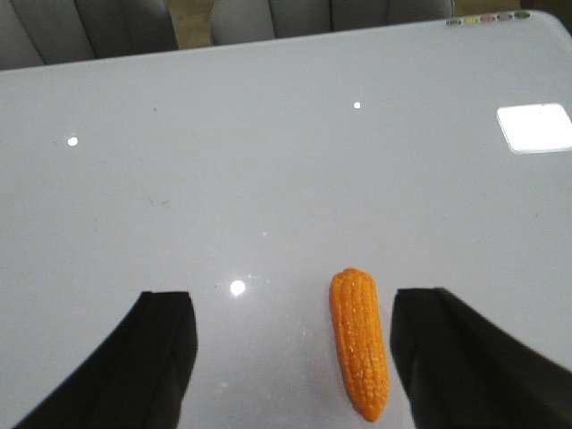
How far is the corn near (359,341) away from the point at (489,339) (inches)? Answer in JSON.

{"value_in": 12.3}

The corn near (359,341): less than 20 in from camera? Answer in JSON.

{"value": true}

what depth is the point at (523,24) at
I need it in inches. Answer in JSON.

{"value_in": 29.2}

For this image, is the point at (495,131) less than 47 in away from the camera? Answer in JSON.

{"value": true}

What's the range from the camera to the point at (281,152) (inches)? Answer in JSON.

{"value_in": 24.3}

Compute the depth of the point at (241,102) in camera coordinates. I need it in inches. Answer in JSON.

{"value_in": 27.9}

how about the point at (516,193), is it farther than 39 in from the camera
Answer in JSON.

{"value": false}

